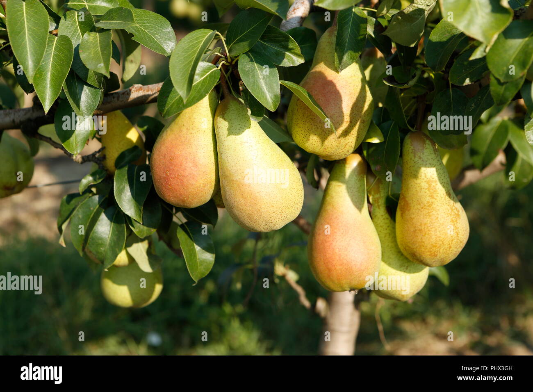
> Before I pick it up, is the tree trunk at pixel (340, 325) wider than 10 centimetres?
no
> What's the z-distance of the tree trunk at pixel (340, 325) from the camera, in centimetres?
I'd estimate 101.3 centimetres.
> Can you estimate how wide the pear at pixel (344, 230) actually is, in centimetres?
That'd be about 6.4 centimetres.
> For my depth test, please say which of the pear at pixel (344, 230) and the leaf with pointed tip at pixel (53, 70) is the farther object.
I think the pear.
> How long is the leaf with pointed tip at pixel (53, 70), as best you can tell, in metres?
I'd put the leaf with pointed tip at pixel (53, 70) at 0.066 metres.
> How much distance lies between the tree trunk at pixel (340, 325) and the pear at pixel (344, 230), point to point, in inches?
That's roughly 12.6 inches.
